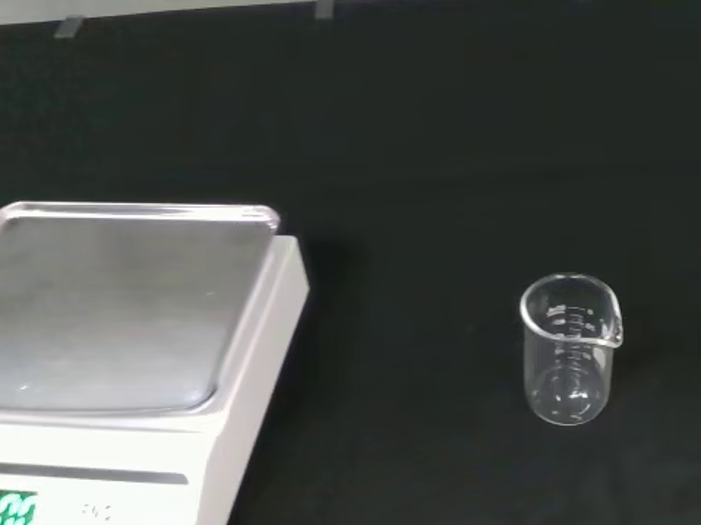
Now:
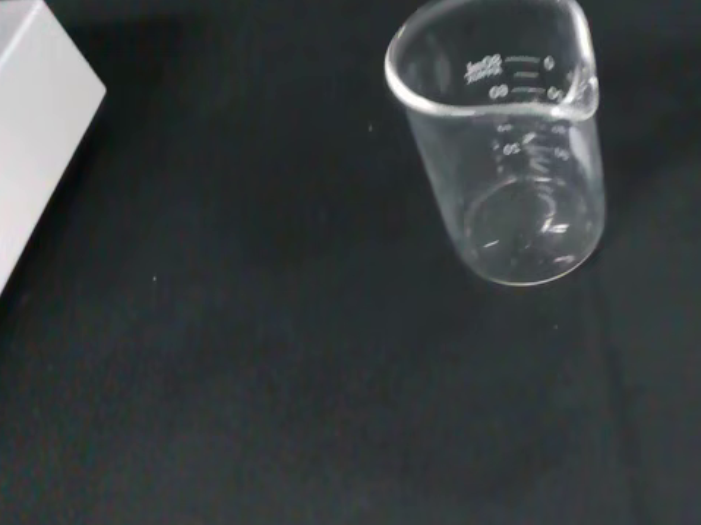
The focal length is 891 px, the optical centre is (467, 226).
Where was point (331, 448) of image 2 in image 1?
[470, 501]
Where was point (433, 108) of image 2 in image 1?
[546, 334]
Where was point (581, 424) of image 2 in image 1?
[600, 496]
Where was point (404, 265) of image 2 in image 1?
[500, 408]
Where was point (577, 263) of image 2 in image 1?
[591, 417]
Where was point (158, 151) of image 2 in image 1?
[343, 329]
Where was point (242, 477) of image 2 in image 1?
[424, 512]
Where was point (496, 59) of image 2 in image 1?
[563, 307]
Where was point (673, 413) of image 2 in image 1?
[645, 493]
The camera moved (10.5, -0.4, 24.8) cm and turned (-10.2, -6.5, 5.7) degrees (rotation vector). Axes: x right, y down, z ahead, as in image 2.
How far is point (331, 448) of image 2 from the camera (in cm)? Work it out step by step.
Same point in image 1: (470, 501)
Lens distortion: small
With the camera's turn undone = (470, 501) rotated by (10.2, 6.5, -5.7) degrees = (588, 330)
Shift in x = 588 - 331 = 257 px
Pixels from centre = 588 - 467 = 121 px
Depth = (focal length * move right - pixels from centre * move ahead) / shift = (891 * 10.5 - 121 * 24.8) / 257 = (9355.5 - 3000.8) / 257 = 6354.7 / 257 = 24.7 cm
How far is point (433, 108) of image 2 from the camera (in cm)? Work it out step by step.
Same point in image 1: (546, 334)
Lens distortion: small
With the camera's turn undone = (546, 334) rotated by (10.2, 6.5, -5.7) degrees = (651, 162)
Shift in x = 651 - 433 = 218 px
Pixels from centre = 651 - 467 = 184 px
Depth = (focal length * move right - pixels from centre * move ahead) / shift = (891 * 10.5 - 184 * 24.8) / 218 = (9355.5 - 4563.2) / 218 = 4792.3 / 218 = 22.0 cm
